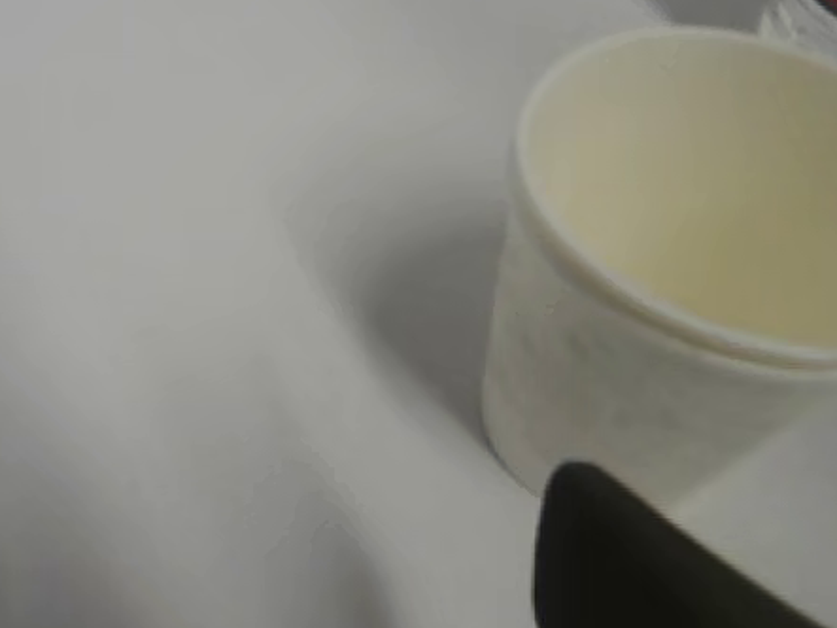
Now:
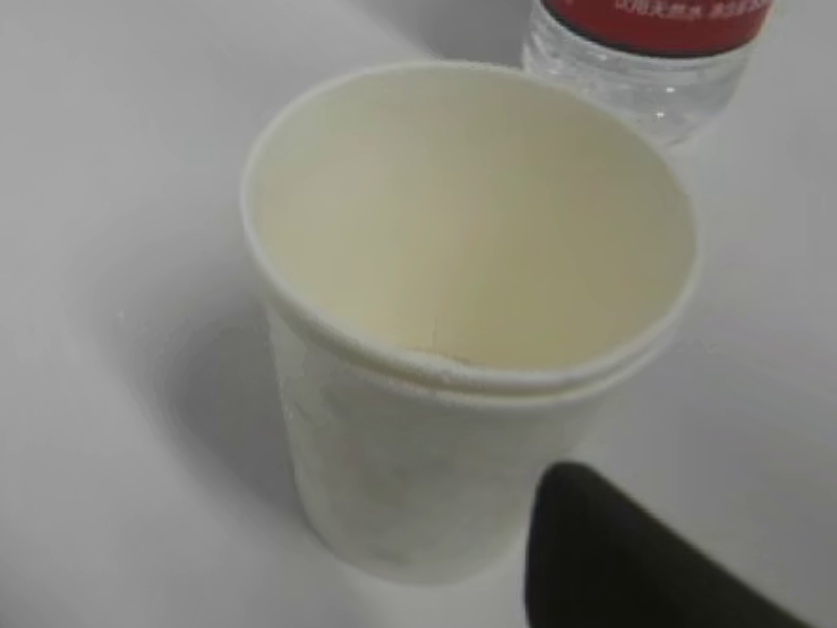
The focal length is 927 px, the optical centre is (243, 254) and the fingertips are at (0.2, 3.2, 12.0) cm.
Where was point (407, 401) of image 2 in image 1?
[661, 353]
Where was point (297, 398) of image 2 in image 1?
[528, 330]
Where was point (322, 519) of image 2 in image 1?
[502, 434]
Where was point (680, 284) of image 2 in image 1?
out of view
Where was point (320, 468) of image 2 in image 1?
[521, 391]
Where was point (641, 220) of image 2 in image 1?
out of view
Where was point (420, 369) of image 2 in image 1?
[689, 328]
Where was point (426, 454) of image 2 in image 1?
[651, 400]
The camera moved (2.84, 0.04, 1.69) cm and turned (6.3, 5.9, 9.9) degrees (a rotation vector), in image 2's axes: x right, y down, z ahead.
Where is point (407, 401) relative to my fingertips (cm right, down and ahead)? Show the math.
Same point in image 1: (661, 353)
Lens distortion: small
With the camera's turn undone = (661, 353) rotated by (-6.3, -5.9, -9.9) degrees = (575, 387)
Parallax in x = 575 − 407 = 168 px
Pixels from centre = 575 − 243 = 332 px
Depth = (focal length × move right − pixels from centre × move ahead) ÷ parallax = (927 × 2.84 − 332 × 1.69) ÷ 168 = (2632.68 − 561.08) ÷ 168 = 2071.6 ÷ 168 = 12.3 cm
Right of the camera = (x − centre x) × depth ÷ focal length = (407 − 243) × 12.3 ÷ 927 = 2.2 cm
Down from the camera = (y − centre y) × depth ÷ focal length = (401 − 254) × 12.3 ÷ 927 = 2.0 cm
Offset = (right, down, depth) − fingertips = (2.2, 2.0, 12.3) − (0.2, 3.2, 12.0) = (2.0, -1.2, 0.3) cm
Would closing now pinch that exact spot? maybe
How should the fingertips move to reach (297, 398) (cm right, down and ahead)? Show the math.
Same point in image 1: (528, 330)
Lens distortion: small
With the camera's turn undone = (528, 330) rotated by (-6.3, -5.9, -9.9) degrees = (447, 388)
Parallax in x = 447 − 297 = 150 px
Pixels from centre = 447 − 243 = 204 px
Depth = (focal length × move right − pixels from centre × move ahead) ÷ parallax = (927 × 2.84 − 204 × 1.69) ÷ 150 = (2632.68 − 344.76) ÷ 150 = 2287.92 ÷ 150 = 15.3 cm
Right of the camera = (x − centre x) × depth ÷ focal length = (297 − 243) × 15.3 ÷ 927 = 0.9 cm
Down from the camera = (y − centre y) × depth ÷ focal length = (398 − 254) × 15.3 ÷ 927 = 2.4 cm
Offset = (right, down, depth) − fingertips = (0.9, 2.4, 15.3) − (0.2, 3.2, 12.0) = (0.7, -0.8, 3.3) cm
Would closing now pinch that exact spot? no
